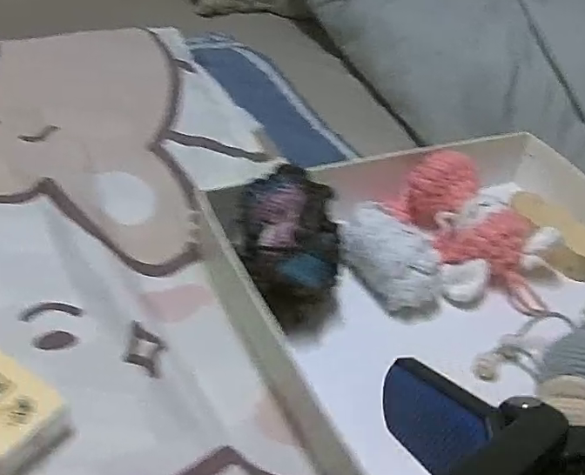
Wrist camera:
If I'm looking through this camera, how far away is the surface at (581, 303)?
about 448 mm
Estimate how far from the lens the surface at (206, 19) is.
about 791 mm
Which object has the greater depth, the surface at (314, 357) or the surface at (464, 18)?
the surface at (464, 18)
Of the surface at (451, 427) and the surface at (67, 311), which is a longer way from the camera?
the surface at (67, 311)
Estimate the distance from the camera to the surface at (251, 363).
about 365 mm
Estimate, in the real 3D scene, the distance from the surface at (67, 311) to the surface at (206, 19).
about 532 mm
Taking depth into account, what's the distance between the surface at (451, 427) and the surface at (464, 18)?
about 594 mm
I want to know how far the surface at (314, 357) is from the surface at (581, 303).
about 217 mm
